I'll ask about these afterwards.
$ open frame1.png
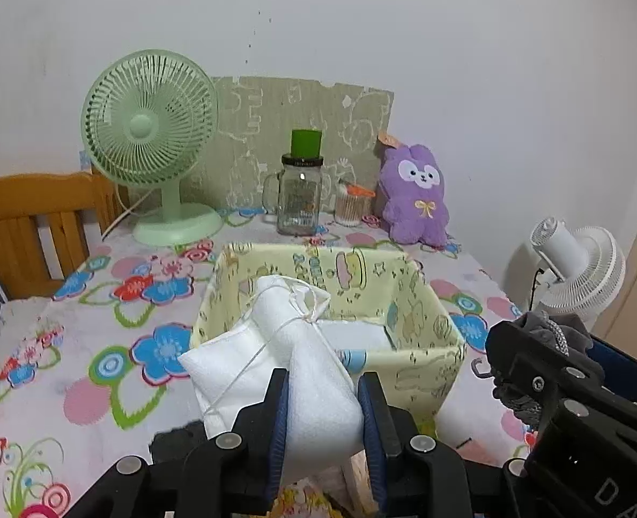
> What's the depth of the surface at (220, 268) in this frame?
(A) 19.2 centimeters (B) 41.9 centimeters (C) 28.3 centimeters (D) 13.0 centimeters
C
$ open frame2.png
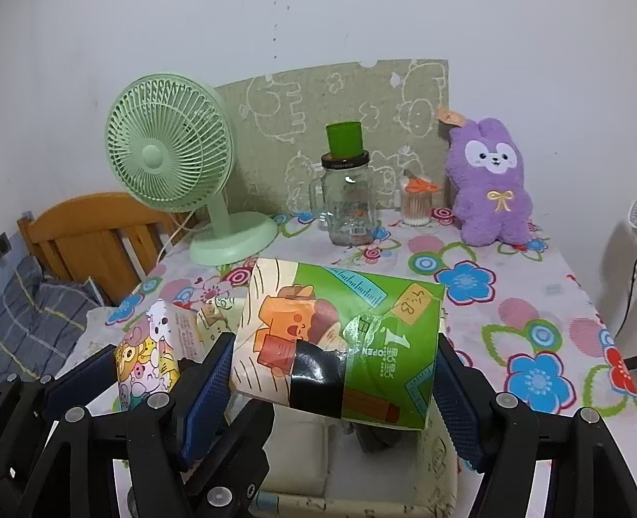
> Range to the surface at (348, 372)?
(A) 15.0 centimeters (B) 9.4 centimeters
B
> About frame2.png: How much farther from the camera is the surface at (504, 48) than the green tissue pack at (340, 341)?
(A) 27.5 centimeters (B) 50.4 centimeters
A
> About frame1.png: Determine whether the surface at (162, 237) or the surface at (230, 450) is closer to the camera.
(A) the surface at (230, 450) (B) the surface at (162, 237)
A
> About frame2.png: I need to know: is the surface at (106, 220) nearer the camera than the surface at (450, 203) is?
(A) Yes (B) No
B
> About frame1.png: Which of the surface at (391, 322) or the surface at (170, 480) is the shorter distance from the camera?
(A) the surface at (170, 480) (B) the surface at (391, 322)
A
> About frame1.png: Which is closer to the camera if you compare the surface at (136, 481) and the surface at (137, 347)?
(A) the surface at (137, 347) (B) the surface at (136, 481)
B
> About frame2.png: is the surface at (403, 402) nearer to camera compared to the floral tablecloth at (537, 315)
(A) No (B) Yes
B
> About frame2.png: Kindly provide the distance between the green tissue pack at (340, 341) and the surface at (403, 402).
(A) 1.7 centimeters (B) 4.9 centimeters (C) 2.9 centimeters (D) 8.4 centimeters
C
